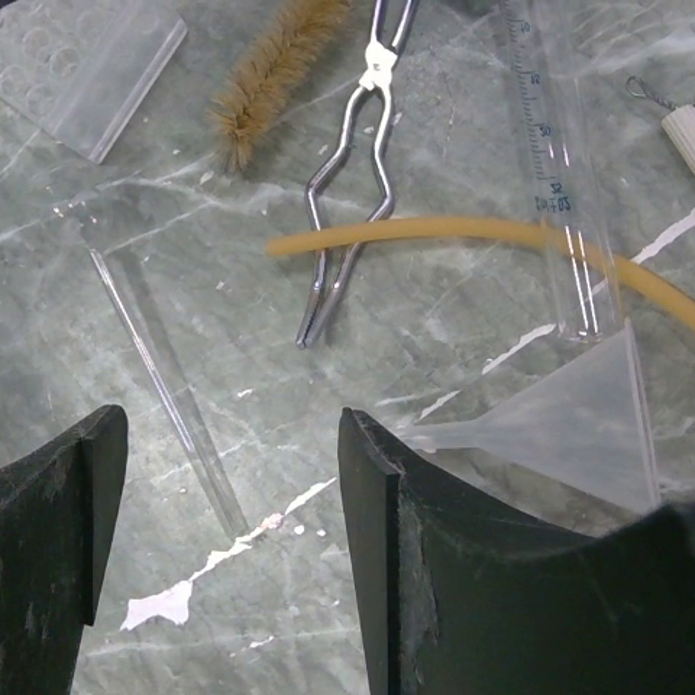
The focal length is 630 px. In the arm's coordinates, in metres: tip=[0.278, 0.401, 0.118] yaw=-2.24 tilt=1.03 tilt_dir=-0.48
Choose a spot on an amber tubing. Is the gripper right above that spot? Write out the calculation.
Amber tubing: pixel (422, 228)
Spot straight below the gripper: (325, 424)
Gap right in the image ~ 0.041 m
Gap up in the image ~ 0.073 m
Image right, in the arm's axes = (cos(yaw), sin(yaw)) = (cos(-2.24), sin(-2.24)) = (-0.620, -0.784)
Image up, in the arm's axes = (-sin(yaw), cos(yaw)) = (0.784, -0.620)
Move = gap right * image right + gap up * image up = 0.041 * (-0.620, -0.784) + 0.073 * (0.784, -0.620) = (0.032, -0.077) m
Goal = tip + move = (0.278, 0.401) + (0.032, -0.077) = (0.310, 0.324) m
Distance to move = sqrt(0.032**2 + (-0.077)**2) = 0.083 m
Lined up (within 0.02 m)? 0.083 >= 0.02, so no
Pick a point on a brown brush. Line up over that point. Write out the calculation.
Brown brush: pixel (272, 68)
Spot straight below the gripper: (325, 424)
Gap right in the image ~ -0.014 m
Gap up in the image ~ 0.142 m
Image right, in the arm's axes = (cos(yaw), sin(yaw)) = (cos(-2.24), sin(-2.24)) = (-0.620, -0.784)
Image up, in the arm's axes = (-sin(yaw), cos(yaw)) = (0.784, -0.620)
Move = gap right * image right + gap up * image up = -0.014 * (-0.620, -0.784) + 0.142 * (0.784, -0.620) = (0.120, -0.077) m
Goal = tip + move = (0.278, 0.401) + (0.120, -0.077) = (0.398, 0.324) m
Distance to move = sqrt(0.120**2 + (-0.077)**2) = 0.143 m
Already lined up (within 0.02 m)? 0.143 >= 0.02, so no
